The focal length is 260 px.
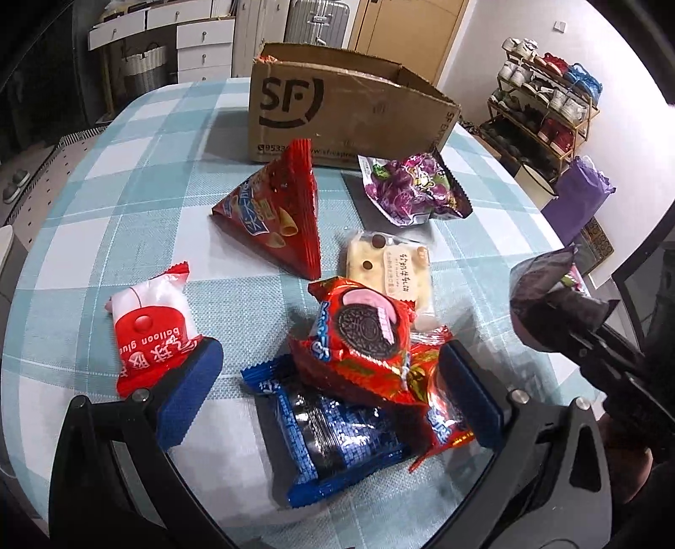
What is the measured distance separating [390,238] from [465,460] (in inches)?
6.60

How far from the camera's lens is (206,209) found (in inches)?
7.54

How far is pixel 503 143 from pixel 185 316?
1.776 m

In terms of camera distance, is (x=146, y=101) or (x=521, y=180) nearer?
(x=146, y=101)

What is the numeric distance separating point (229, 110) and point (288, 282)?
0.297m

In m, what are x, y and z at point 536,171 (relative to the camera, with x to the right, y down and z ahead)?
(1.168, -0.528, 1.055)

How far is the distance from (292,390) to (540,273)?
0.466ft

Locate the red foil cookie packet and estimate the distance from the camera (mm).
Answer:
[363, 334], 102 mm

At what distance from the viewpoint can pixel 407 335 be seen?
113 mm

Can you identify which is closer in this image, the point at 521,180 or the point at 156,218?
the point at 156,218

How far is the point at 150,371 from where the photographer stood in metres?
0.095

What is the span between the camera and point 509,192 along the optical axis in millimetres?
333

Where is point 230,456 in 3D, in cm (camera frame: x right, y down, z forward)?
(-5.2, 10.0, 10.0)

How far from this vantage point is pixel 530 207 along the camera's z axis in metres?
0.329

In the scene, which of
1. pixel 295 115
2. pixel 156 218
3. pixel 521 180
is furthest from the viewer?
pixel 521 180

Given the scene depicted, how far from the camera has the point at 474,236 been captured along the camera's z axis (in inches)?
9.45

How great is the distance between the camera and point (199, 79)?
1127 millimetres

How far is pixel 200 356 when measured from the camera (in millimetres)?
86
